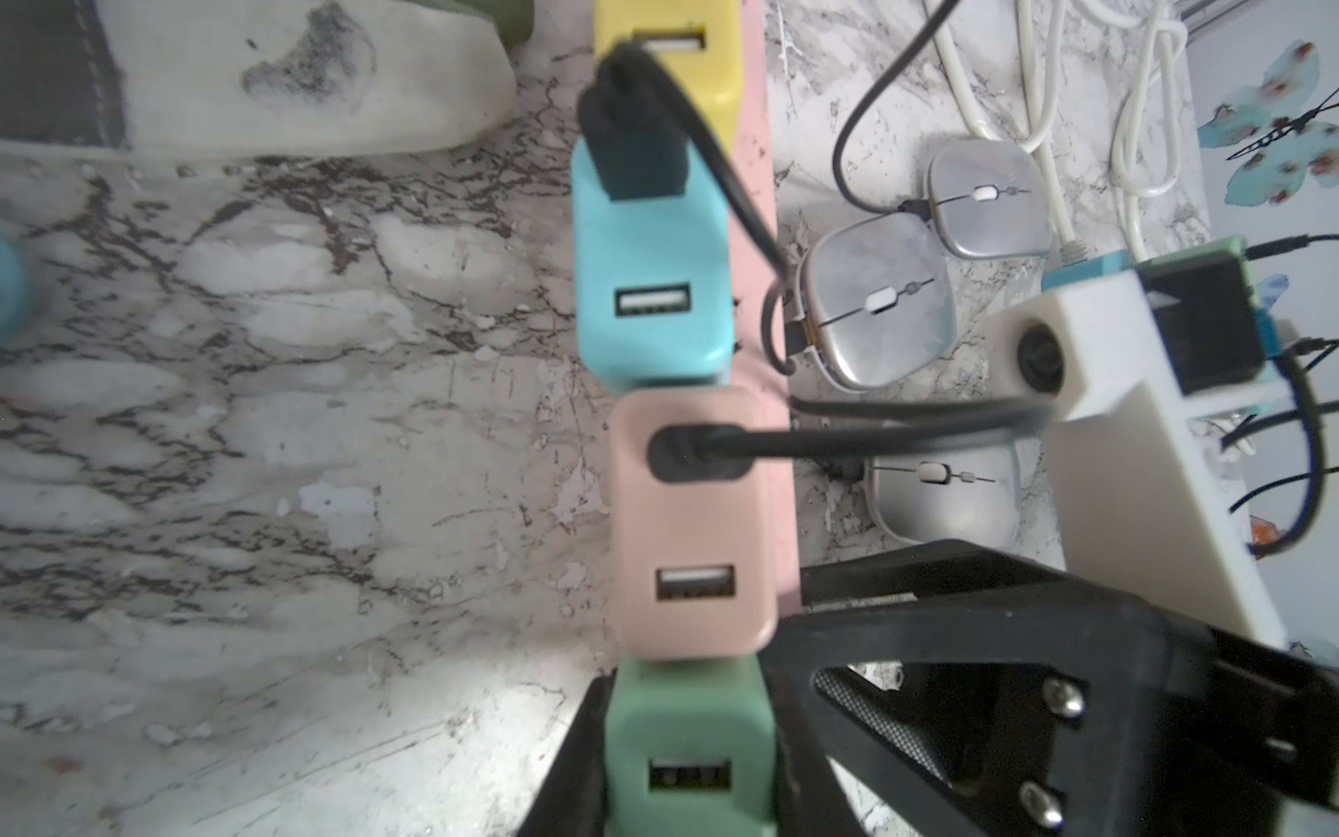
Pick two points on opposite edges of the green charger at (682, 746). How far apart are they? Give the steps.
True size ≈ 2.4 cm
Edges: (604, 746), (775, 746)
Size in pixels = 775 − 604 = 171 px
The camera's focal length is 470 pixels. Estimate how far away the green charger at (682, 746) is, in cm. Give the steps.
Depth = focal length × true size / size in pixels = 470 × 2.4 / 171 = 6.6 cm
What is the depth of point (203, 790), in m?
0.098
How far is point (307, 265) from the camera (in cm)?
11.4
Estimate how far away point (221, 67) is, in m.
0.103
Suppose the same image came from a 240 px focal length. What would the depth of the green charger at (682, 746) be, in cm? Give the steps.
Depth = focal length × true size / size in pixels = 240 × 2.4 / 171 = 3.4 cm
